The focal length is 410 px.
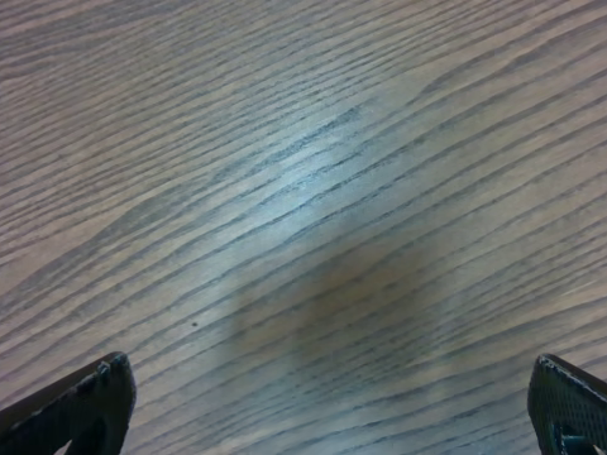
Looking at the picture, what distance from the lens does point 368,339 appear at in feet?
0.615

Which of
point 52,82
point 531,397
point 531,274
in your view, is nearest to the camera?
point 531,397

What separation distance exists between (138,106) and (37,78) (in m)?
0.052

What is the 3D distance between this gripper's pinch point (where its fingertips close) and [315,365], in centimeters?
10.0

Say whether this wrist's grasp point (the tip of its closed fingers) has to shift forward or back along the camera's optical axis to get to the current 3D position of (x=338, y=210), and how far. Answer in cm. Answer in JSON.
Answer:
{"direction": "forward", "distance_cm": 9.4}

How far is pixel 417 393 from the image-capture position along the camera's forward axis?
0.185 metres

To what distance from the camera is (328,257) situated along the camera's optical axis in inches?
7.46

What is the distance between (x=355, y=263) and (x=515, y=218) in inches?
2.98

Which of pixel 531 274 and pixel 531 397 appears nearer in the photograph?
pixel 531 397

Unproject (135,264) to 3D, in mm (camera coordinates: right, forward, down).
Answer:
(-79, 198, 18)

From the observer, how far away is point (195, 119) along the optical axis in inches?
7.71

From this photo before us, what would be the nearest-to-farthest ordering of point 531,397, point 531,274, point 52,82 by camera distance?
1. point 531,397
2. point 531,274
3. point 52,82

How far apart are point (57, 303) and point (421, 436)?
0.183 m

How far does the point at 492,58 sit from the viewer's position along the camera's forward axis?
18.2cm

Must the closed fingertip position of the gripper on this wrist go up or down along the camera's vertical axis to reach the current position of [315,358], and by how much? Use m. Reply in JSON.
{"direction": "down", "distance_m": 0.026}

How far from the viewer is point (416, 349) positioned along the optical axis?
0.608 feet

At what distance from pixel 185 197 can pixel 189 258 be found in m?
0.029

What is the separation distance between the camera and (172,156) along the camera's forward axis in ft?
0.646

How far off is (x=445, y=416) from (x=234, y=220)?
0.133m

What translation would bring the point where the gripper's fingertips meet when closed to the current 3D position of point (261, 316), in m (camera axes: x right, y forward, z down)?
(-0.025, 0.098, 0.007)

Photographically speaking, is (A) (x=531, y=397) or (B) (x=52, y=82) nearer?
(A) (x=531, y=397)

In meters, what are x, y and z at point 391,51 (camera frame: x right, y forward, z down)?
(0.041, 0.187, -0.082)

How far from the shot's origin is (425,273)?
0.185 m

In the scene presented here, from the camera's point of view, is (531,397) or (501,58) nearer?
(531,397)

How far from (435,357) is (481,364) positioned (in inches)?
0.83

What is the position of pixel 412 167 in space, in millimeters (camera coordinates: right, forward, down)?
(50, 186, -28)

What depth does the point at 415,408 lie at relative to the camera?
0.608ft
